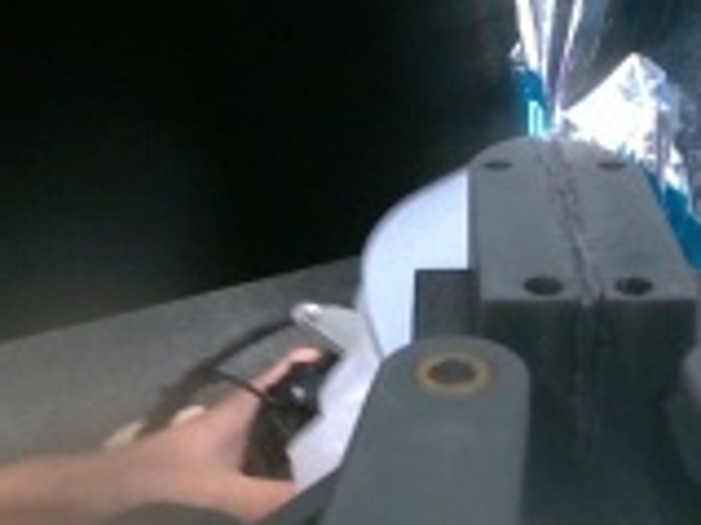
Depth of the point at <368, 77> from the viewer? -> 1.31 m
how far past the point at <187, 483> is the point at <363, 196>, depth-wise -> 0.99 m
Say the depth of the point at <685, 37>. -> 0.13 m
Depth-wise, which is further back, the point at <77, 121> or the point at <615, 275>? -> The point at <77, 121>
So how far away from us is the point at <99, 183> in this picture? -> 1.31 m
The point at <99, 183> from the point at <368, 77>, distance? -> 0.38 m
